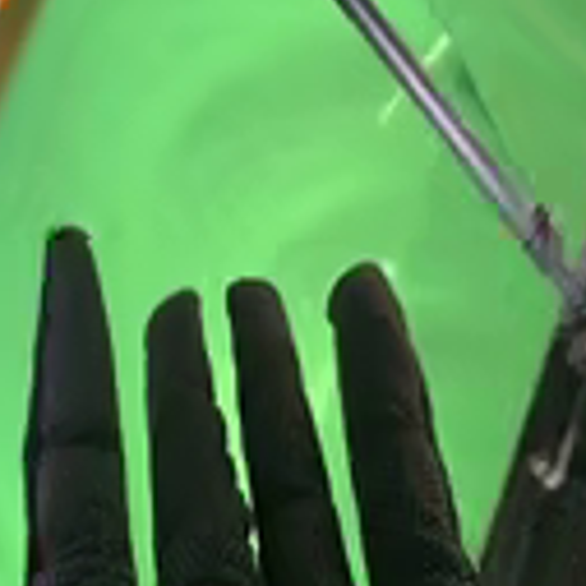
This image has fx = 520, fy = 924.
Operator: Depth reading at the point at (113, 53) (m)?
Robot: Approx. 1.25 metres
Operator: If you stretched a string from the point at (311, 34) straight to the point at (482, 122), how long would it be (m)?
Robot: Approx. 0.47 metres
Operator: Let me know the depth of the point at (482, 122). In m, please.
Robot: Approx. 1.38 metres
